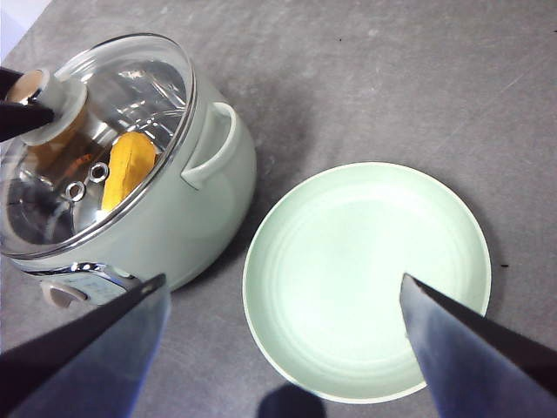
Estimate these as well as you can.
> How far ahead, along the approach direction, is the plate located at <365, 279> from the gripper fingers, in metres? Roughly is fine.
Around 0.18 m forward.
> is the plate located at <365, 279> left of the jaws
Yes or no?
No.
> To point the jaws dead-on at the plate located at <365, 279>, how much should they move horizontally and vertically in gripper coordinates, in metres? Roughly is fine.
It's 0.07 m right and 0.11 m down in the gripper's frame.
